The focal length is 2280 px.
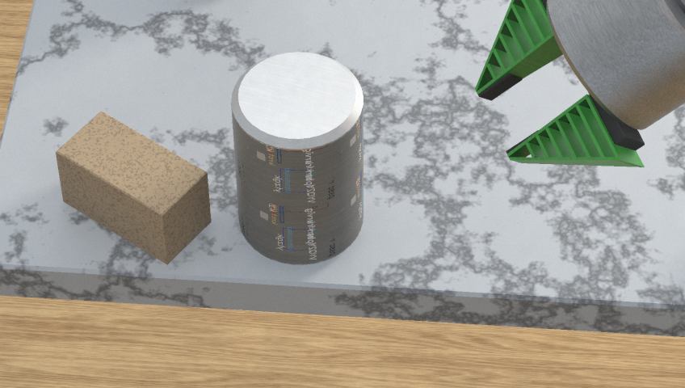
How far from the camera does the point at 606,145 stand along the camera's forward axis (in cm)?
101.5

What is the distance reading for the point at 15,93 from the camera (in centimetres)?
142.5

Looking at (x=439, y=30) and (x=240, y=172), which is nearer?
(x=240, y=172)

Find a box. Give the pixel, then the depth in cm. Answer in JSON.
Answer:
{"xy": [134, 187], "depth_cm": 131.3}

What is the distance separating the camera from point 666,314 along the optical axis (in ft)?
4.325

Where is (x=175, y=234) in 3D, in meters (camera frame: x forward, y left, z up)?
(1.325, 0.097, -0.024)

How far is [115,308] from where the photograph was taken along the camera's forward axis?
2.462 metres

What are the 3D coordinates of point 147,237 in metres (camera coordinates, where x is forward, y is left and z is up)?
(1.328, 0.114, -0.025)

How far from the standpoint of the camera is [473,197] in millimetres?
1367

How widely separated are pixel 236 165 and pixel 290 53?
71 mm

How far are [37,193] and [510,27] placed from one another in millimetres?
429

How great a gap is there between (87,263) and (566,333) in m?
1.171

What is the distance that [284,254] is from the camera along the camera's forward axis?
1.324m

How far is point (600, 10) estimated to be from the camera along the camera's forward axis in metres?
0.986

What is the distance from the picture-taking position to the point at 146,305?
97.00 inches

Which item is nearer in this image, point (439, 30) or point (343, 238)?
point (343, 238)

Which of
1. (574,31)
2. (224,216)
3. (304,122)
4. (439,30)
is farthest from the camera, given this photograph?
(439,30)

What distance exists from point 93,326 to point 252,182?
1187 mm
